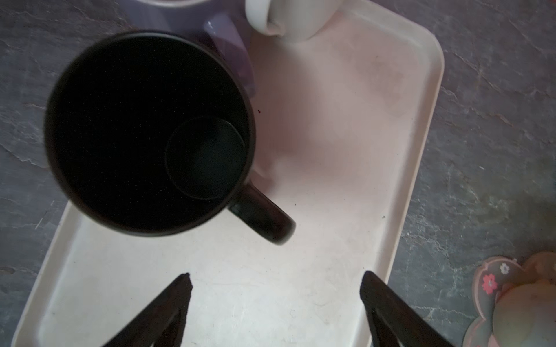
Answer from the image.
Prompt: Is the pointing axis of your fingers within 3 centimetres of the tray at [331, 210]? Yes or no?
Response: no

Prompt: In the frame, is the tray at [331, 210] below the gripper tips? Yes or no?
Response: no

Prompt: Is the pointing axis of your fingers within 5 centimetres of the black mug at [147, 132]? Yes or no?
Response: no

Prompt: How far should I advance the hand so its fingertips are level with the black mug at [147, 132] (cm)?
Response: approx. 7 centimetres

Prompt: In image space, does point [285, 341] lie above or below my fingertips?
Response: below

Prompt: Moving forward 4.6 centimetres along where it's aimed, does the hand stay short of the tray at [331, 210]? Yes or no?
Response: yes

